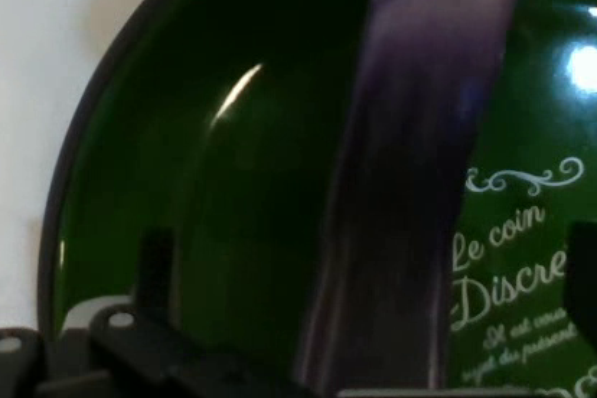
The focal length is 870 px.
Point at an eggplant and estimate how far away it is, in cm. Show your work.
Pixel: (424, 101)
Edges: (358, 67), (489, 94)
Span in the image = √((489 - 358)² + (94 - 67)²) = 134 px
Actual span ≈ 2.8 cm
Depth = focal length · actual span / span in the image = 870 · 2.8 / 134 = 18.2 cm
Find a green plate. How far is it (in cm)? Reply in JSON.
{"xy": [178, 127], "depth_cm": 22.3}
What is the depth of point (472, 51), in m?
0.180
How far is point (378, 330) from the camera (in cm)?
19.3
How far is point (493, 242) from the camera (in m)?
0.220
